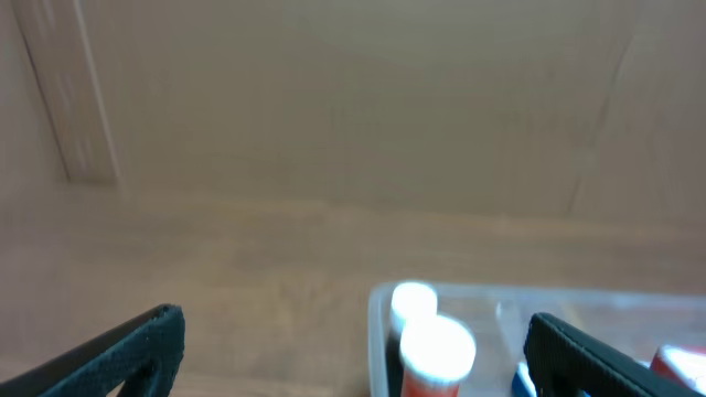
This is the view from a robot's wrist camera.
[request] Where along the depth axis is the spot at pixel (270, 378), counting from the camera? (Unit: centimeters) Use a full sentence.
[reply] The spot at pixel (270, 378) sits 30.6 centimeters from the camera.
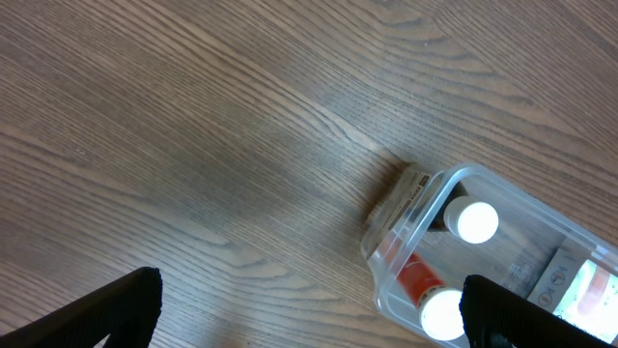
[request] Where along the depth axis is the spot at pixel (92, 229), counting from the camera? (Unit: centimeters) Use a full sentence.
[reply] The spot at pixel (92, 229) sits 29.8 centimeters from the camera.
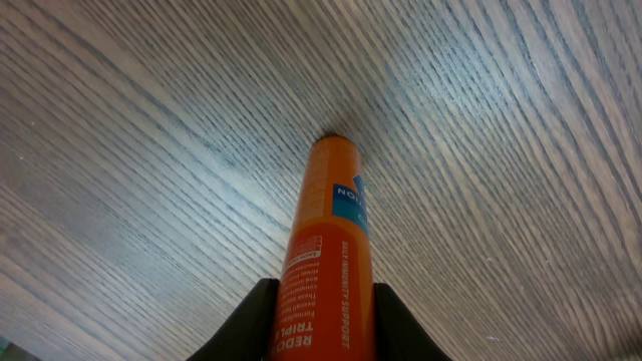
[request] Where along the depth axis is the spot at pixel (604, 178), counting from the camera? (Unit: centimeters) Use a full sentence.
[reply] The spot at pixel (604, 178) sits 16.1 centimeters from the camera.
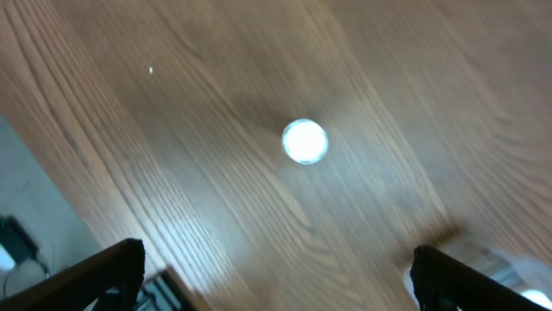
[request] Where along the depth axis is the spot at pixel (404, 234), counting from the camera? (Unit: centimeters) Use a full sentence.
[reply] The spot at pixel (404, 234) sits 37.1 centimeters from the camera.
